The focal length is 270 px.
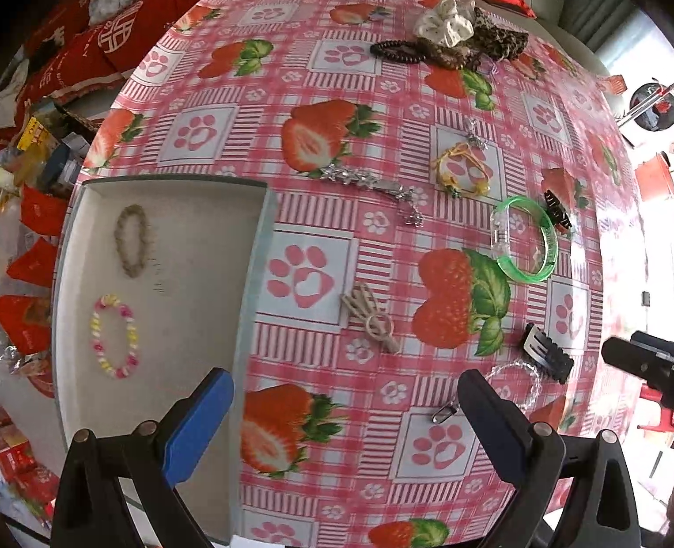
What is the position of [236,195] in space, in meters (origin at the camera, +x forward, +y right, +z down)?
(0.185, -0.074, -0.059)

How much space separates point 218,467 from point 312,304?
16.1 cm

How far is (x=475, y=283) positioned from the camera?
196 mm

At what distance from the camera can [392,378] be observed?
0.610 feet

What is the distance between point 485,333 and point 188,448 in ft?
0.686

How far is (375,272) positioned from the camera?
0.645 feet

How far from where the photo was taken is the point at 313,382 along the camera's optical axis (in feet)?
0.607

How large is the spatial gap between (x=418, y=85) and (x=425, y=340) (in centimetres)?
24.8

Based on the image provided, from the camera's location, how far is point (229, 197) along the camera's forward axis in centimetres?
19.0

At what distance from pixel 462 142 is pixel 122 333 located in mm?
349

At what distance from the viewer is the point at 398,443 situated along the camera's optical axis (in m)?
0.179

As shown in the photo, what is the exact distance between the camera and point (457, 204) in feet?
0.673

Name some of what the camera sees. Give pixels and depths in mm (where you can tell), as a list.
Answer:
- green bangle (524, 237)
- black hair clip (545, 353): 181 mm
- beige hair clip (371, 317): 191 mm
- clear bead bracelet (516, 378)
- brown bead bracelet (130, 241)
- pink-yellow bead bracelet (113, 336)

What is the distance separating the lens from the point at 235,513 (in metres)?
0.157

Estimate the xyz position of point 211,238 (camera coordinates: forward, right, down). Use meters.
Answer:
(0.192, -0.096, -0.028)

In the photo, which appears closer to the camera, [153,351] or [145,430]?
[145,430]

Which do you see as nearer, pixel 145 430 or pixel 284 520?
pixel 145 430

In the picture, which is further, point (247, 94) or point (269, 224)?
point (247, 94)
